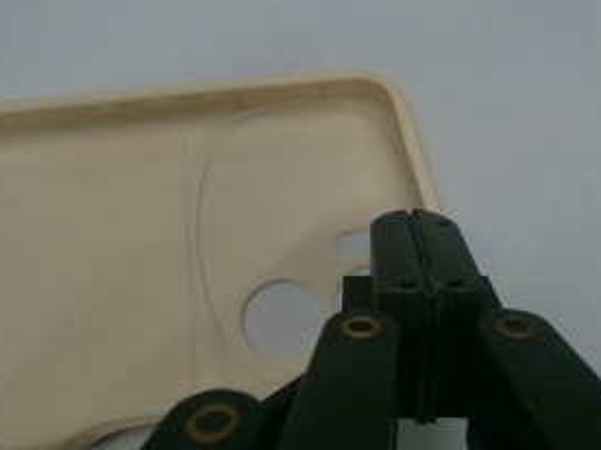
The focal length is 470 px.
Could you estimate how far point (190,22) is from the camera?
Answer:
0.151 m or so.
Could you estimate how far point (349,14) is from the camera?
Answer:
0.152 m or so.
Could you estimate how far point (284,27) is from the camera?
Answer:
0.150 m or so.
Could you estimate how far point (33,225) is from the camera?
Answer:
0.106 m or so.
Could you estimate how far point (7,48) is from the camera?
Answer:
0.146 m or so.
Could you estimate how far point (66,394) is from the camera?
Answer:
0.093 m or so.
